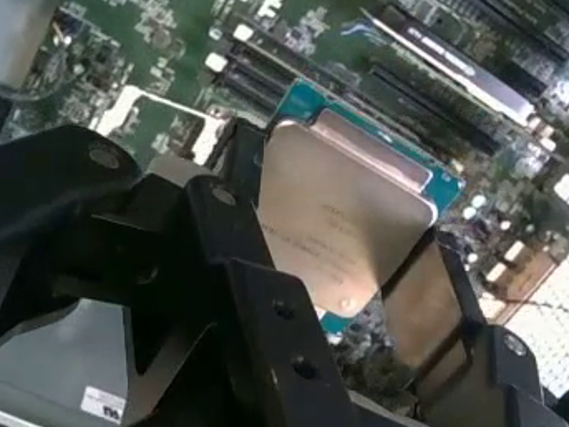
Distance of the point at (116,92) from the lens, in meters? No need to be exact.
0.33 meters.
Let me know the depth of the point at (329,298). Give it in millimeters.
Estimated at 154 millimeters.
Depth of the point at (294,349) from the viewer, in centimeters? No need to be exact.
The camera is 8 centimeters from the point at (294,349).
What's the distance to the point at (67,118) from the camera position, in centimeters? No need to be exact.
37 centimeters.
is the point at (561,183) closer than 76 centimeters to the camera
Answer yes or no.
Yes
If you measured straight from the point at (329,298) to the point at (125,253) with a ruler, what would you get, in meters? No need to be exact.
I get 0.06 meters.
